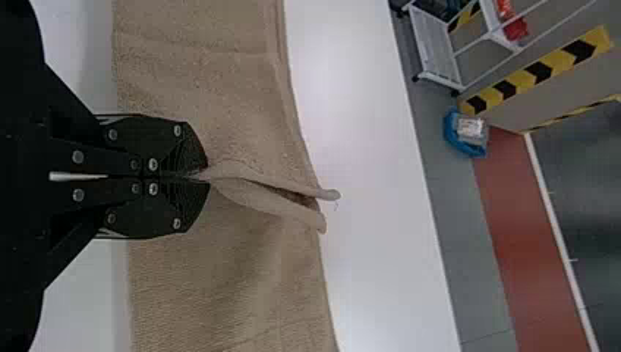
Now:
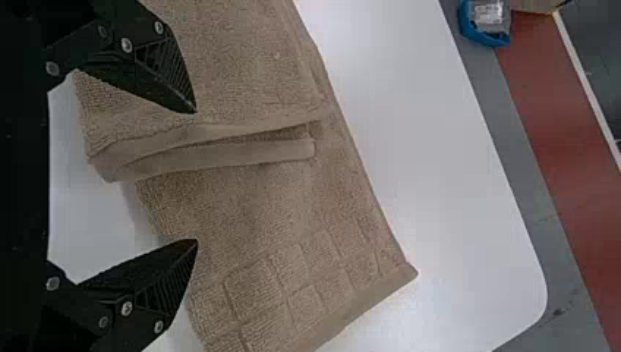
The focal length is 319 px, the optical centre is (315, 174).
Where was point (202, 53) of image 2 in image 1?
[208, 244]
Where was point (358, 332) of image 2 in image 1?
out of view
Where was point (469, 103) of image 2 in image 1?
[437, 282]
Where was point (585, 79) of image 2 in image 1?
[546, 198]
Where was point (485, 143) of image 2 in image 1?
[446, 324]
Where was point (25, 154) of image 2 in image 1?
on the gripper
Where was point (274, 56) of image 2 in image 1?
[272, 245]
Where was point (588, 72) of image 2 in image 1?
[549, 191]
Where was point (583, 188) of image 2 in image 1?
[537, 303]
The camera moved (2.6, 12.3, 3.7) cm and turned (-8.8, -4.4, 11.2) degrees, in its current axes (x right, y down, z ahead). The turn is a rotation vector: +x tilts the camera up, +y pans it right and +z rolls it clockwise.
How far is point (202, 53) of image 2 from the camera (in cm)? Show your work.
Same point in image 1: (208, 244)
Lens distortion: small
Corrected for the turn = (208, 244) rotated by (8.8, 4.4, -11.2) degrees = (247, 209)
Parallax in y = 209 - 53 = 156 px
Pixels from centre = 209 - 174 = 35 px
Depth = (focal length * move down - pixels from centre * move ahead) / parallax = (319 * 12.3 - 35 * 3.7) / 156 = (3923.7 - 129.5) / 156 = 3794.2 / 156 = 24.3 cm
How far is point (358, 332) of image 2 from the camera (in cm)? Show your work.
Same point in image 1: out of view, so can't triangulate
Depth: about 24.4 cm
